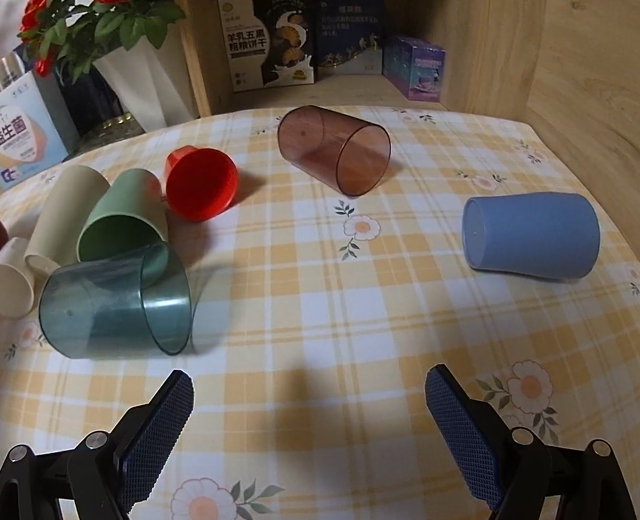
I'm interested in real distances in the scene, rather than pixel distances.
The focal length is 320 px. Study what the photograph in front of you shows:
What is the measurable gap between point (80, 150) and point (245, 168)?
48.9cm

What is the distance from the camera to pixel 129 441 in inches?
2.45

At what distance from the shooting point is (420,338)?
0.190 meters

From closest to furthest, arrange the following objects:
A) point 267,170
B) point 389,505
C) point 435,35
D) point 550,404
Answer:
point 389,505
point 550,404
point 267,170
point 435,35

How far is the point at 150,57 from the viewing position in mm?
342

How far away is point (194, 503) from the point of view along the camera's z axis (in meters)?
0.122

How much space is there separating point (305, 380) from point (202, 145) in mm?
333

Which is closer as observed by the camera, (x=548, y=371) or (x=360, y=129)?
(x=548, y=371)

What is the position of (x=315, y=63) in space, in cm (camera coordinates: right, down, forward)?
(-0.5, -41.8, 57.6)

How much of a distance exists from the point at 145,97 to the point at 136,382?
0.437 m

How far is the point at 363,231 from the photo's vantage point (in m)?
0.255

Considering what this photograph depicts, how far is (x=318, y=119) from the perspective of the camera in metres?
0.266

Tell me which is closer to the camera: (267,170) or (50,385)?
(50,385)

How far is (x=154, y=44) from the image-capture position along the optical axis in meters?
0.284

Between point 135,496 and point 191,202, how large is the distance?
25.0cm

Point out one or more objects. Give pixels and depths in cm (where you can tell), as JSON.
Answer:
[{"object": "wooden shelf", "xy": [567, 54]}, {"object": "tablecloth", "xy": [312, 309], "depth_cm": 20.7}]

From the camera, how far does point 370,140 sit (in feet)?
0.855

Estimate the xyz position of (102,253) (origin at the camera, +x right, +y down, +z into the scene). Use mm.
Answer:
(-161, -9, 195)
